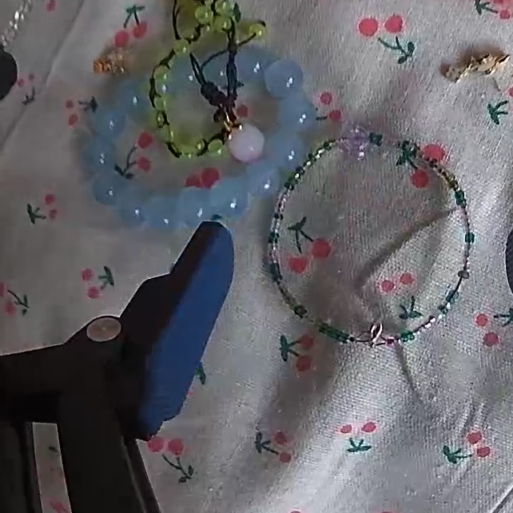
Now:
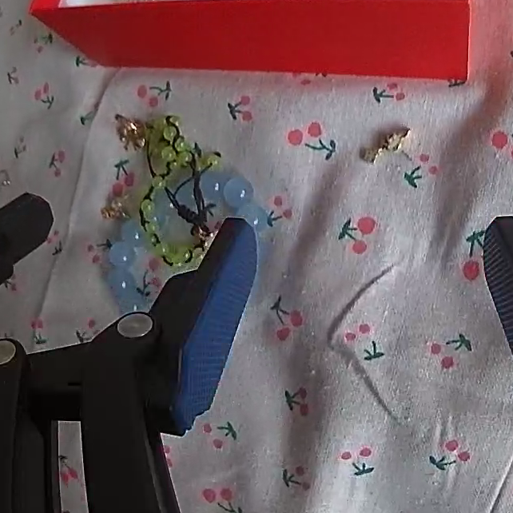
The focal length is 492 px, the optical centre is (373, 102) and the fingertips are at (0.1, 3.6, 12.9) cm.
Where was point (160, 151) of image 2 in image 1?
[193, 9]
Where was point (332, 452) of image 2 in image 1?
[331, 423]
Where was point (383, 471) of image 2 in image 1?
[382, 451]
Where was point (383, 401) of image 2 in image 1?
[408, 372]
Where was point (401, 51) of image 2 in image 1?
out of view
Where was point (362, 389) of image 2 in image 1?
[387, 353]
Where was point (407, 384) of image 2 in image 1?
[442, 357]
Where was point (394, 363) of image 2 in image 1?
[431, 329]
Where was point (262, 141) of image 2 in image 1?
[325, 20]
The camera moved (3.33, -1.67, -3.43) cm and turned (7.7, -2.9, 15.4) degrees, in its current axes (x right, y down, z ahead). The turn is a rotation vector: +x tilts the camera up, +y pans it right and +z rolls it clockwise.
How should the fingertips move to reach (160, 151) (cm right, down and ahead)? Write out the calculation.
Match in image 1: (193, 9)
Lens distortion: too large to triangulate
Estimated depth ≈ 19.8 cm
Right of the camera ≈ -9.2 cm
Down from the camera ≈ 2.1 cm
Offset = (right, down, depth) - fingertips = (-9.2, 2.1, 19.8) - (0.1, 3.6, 12.9) = (-9.3, -1.5, 6.9) cm
Between the fingers? no
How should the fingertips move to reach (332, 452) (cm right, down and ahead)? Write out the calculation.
Match in image 1: (331, 423)
Lens distortion: too large to triangulate
Estimated depth ≈ 13.8 cm
Right of the camera ≈ -1.4 cm
Down from the camera ≈ 12.1 cm
Offset = (right, down, depth) - fingertips = (-1.4, 12.1, 13.8) - (0.1, 3.6, 12.9) = (-1.5, 8.5, 0.9) cm
Between the fingers? no
